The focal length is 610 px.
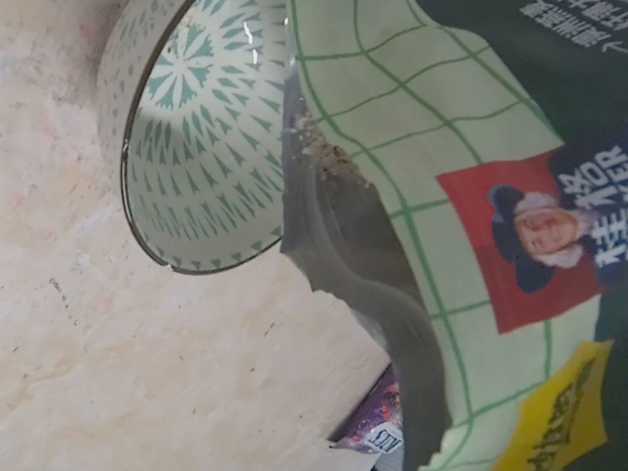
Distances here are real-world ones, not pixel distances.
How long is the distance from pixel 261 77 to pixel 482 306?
0.137 meters

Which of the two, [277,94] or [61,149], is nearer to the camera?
[61,149]

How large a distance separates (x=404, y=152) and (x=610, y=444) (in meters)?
0.087

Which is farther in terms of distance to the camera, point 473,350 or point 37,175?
point 37,175

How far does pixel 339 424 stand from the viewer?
0.614 m

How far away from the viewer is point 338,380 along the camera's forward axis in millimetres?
558

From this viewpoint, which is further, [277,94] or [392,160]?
[277,94]

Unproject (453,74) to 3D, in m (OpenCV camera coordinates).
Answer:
(0.033, -0.039, 0.172)

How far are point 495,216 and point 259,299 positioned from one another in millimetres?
246

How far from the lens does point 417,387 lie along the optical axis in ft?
0.522

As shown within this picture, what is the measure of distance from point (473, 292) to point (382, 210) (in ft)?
0.082

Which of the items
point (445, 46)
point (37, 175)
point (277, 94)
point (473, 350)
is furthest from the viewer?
point (277, 94)

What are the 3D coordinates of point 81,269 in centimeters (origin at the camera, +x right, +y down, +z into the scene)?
(-10.3, 1.5, 25.8)

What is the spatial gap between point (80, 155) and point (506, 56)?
0.147m

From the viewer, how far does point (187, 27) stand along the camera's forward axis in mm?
223

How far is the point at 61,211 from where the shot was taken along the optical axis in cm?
23.3

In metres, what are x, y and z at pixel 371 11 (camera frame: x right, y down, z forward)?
(0.015, -0.059, 0.180)

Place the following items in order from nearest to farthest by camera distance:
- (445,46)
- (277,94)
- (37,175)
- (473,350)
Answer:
(473,350)
(445,46)
(37,175)
(277,94)

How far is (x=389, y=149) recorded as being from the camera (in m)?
0.157

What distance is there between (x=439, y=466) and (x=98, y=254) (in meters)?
0.163

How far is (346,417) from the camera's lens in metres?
0.620

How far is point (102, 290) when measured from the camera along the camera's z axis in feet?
0.904

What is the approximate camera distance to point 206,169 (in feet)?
0.820
